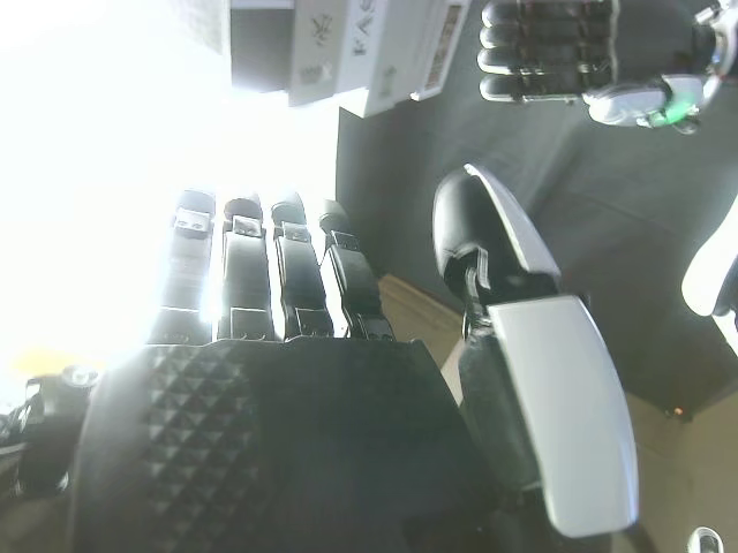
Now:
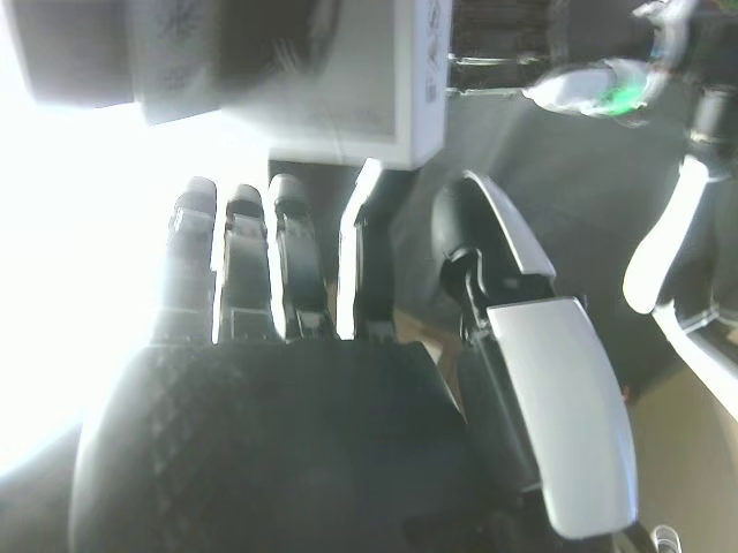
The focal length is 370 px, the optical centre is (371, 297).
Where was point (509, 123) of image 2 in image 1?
[572, 122]
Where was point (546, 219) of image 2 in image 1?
[606, 220]
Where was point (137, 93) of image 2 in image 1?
[293, 79]
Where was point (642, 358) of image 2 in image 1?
[702, 371]
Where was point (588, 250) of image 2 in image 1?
[649, 254]
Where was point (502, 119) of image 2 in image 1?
[566, 117]
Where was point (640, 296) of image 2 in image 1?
[702, 297]
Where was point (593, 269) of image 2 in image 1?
[653, 273]
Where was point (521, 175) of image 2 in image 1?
[583, 175]
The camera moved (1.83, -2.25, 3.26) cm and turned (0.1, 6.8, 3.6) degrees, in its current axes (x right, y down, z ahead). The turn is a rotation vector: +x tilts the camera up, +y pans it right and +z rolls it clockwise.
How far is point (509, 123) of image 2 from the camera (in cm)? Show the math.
In image 1: (572, 122)
Lens distortion: too large to triangulate
Estimated depth ≈ 78.3 cm
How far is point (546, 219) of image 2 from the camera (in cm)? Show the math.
In image 1: (606, 220)
Lens distortion: small
With the camera's turn undone = (606, 220) rotated by (-0.1, -6.8, -3.6) degrees = (544, 213)
Parallax in y = 213 - 219 = -6 px, too small to triangulate
Estimated depth ≈ 87.5 cm
